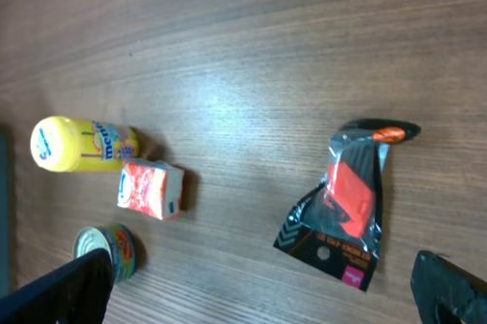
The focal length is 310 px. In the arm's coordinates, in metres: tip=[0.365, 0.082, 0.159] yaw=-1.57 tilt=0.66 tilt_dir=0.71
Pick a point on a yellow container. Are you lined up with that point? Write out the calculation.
Yellow container: pixel (77, 145)
Going straight down, the gripper lands at: (355, 208)
Error right in the image ≈ -0.257 m
Error up in the image ≈ 0.050 m
Image right, in the arm's axes = (cos(yaw), sin(yaw)) = (cos(-1.57), sin(-1.57)) = (0.001, -1.000)
Image up, in the arm's axes = (-sin(yaw), cos(yaw)) = (1.000, 0.001)
Move = error right × image right + error up × image up = -0.257 × (0.001, -1.000) + 0.050 × (1.000, 0.001) = (0.050, 0.257) m
Target = tip + move = (0.365, 0.082) + (0.050, 0.257) = (0.415, 0.339) m
Distance to move = √(0.050² + 0.257²) = 0.262 m
Lined up (within 0.02 m)? 0.262 ≥ 0.02, so no
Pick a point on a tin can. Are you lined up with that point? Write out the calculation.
Tin can: pixel (108, 237)
Going straight down, the gripper lands at: (355, 208)
Error right in the image ≈ -0.270 m
Error up in the image ≈ -0.050 m
Image right, in the arm's axes = (cos(yaw), sin(yaw)) = (cos(-1.57), sin(-1.57)) = (0.001, -1.000)
Image up, in the arm's axes = (-sin(yaw), cos(yaw)) = (1.000, 0.001)
Move = error right × image right + error up × image up = -0.270 × (0.001, -1.000) + (-0.050) × (1.000, 0.001) = (-0.050, 0.270) m
Target = tip + move = (0.365, 0.082) + (-0.050, 0.270) = (0.315, 0.352) m
Distance to move = √((-0.050)² + 0.270²) = 0.275 m
Lined up (within 0.02 m)? 0.275 ≥ 0.02, so no
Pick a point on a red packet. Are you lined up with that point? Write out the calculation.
Red packet: pixel (151, 179)
Going straight down, the gripper lands at: (355, 208)
Error right in the image ≈ -0.198 m
Error up in the image ≈ 0.017 m
Image right, in the arm's axes = (cos(yaw), sin(yaw)) = (cos(-1.57), sin(-1.57)) = (0.001, -1.000)
Image up, in the arm's axes = (-sin(yaw), cos(yaw)) = (1.000, 0.001)
Move = error right × image right + error up × image up = -0.198 × (0.001, -1.000) + 0.017 × (1.000, 0.001) = (0.017, 0.198) m
Target = tip + move = (0.365, 0.082) + (0.017, 0.198) = (0.382, 0.280) m
Distance to move = √(0.017² + 0.198²) = 0.199 m
Lined up (within 0.02 m)? 0.199 ≥ 0.02, so no
